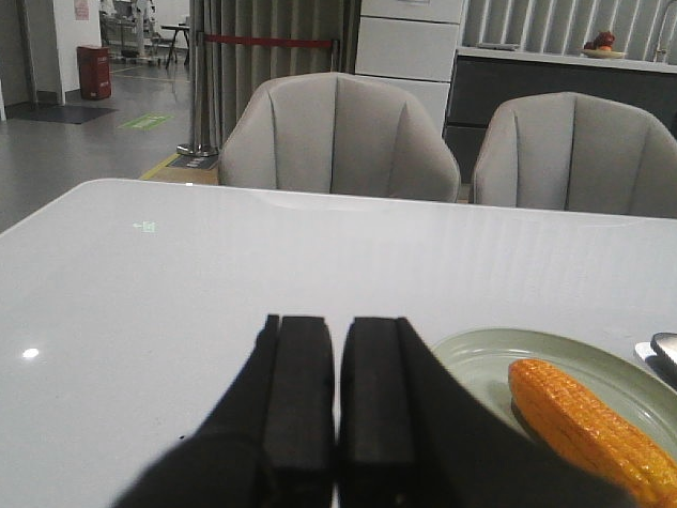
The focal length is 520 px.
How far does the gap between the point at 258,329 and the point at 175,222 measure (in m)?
0.285

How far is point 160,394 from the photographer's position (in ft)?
1.301

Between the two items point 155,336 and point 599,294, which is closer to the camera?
point 155,336

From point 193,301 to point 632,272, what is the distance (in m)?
0.540

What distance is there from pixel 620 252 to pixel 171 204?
64.0cm

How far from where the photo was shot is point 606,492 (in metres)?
0.064

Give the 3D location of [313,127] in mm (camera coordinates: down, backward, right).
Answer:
(-273, -1122, -53)

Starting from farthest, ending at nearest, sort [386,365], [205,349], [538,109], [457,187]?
[538,109]
[457,187]
[205,349]
[386,365]

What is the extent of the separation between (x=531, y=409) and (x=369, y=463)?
319 mm

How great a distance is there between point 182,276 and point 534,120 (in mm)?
888

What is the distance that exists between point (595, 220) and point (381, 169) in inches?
17.34

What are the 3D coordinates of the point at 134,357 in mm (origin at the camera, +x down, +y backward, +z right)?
(84, -433, -166)

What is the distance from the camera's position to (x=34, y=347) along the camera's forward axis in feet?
1.429

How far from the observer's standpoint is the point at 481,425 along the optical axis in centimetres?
7.7

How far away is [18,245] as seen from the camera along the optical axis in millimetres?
601

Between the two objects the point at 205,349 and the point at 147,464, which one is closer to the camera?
the point at 147,464

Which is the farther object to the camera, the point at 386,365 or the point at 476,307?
the point at 476,307

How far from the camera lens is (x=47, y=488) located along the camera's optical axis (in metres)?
0.314

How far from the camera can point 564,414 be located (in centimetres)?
34.0

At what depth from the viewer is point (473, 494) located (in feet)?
0.204

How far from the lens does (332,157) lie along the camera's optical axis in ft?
3.777

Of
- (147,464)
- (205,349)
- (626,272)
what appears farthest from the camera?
(626,272)

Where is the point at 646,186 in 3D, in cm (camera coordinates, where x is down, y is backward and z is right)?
(-14.3, -111.1, 65.0)
